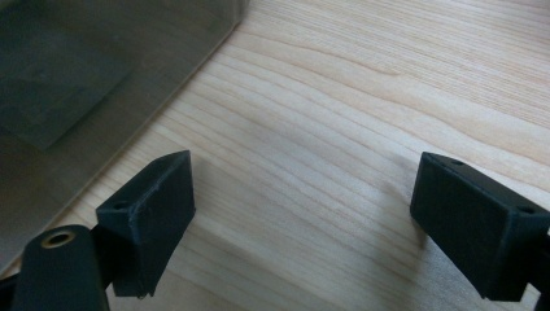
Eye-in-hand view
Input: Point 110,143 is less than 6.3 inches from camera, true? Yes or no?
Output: Yes
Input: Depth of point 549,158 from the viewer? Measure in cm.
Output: 11.1 centimeters
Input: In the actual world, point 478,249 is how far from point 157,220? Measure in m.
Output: 0.077 meters
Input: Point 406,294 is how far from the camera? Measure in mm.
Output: 88 millimeters
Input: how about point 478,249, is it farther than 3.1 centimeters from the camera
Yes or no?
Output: Yes
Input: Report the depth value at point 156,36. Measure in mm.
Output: 100 millimeters
